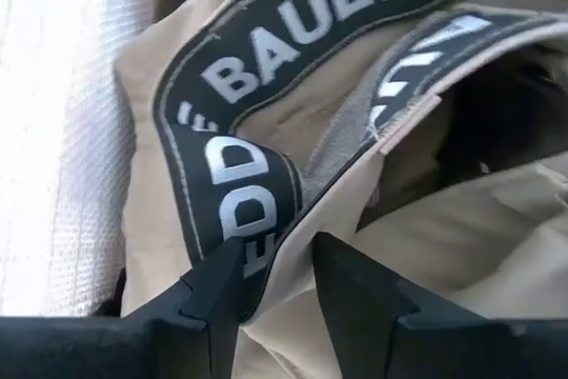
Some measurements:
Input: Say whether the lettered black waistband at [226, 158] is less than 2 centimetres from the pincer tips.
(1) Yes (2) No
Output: 2
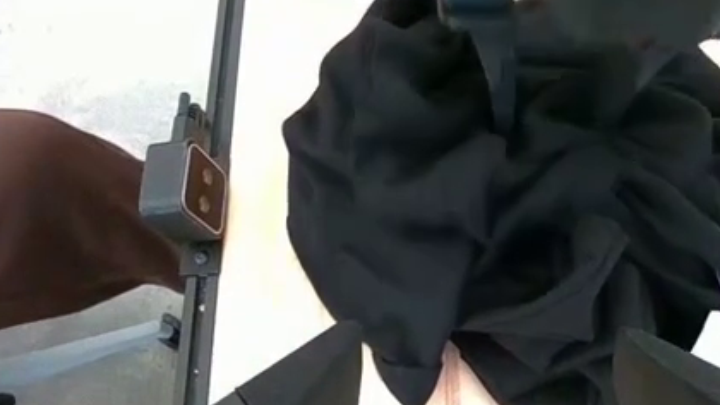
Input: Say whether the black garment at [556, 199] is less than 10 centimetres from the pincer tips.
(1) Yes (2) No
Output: 2
